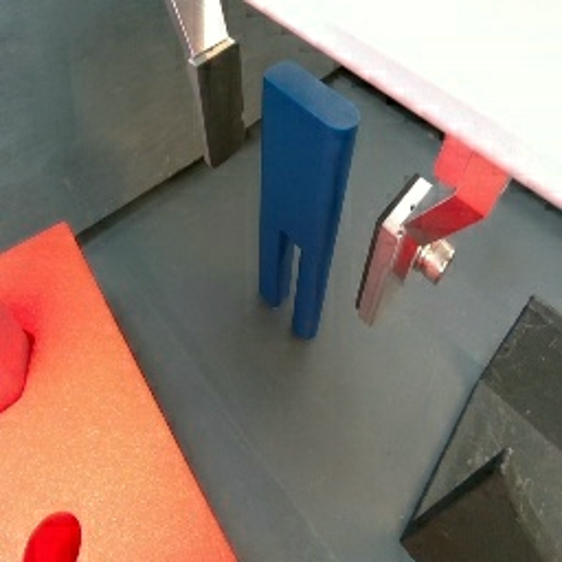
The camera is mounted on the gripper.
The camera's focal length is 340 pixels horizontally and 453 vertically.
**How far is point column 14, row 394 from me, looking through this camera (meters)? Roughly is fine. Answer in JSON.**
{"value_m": 0.11}

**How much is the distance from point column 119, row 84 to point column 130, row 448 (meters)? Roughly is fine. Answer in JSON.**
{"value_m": 0.18}

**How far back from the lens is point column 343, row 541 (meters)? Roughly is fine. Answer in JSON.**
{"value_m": 0.14}

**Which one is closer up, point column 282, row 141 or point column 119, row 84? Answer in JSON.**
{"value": "point column 282, row 141"}

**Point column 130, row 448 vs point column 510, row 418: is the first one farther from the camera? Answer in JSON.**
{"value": false}

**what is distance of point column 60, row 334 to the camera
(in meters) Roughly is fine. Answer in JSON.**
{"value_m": 0.13}

